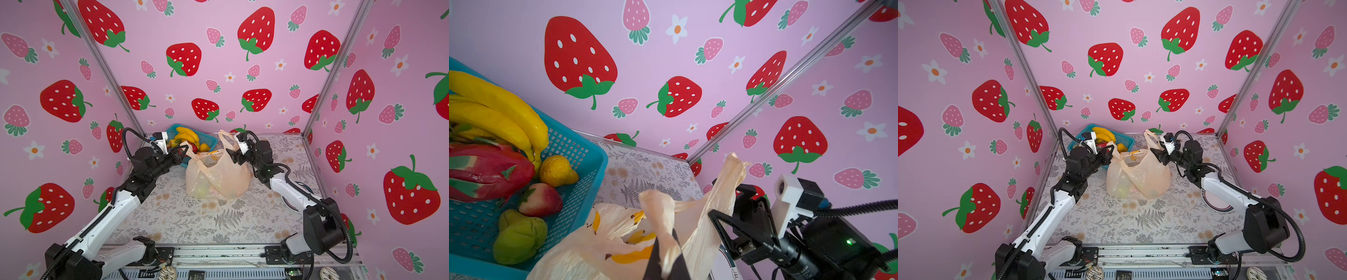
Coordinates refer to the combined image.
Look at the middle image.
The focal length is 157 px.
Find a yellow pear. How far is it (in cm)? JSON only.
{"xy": [556, 171], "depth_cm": 33.7}
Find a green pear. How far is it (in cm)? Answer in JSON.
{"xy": [518, 238], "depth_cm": 24.0}
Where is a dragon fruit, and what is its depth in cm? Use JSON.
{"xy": [485, 170], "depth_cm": 23.7}
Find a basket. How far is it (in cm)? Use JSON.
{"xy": [589, 155], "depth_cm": 39.4}
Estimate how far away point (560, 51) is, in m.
0.371
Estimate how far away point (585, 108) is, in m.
0.495
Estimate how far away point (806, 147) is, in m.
0.623
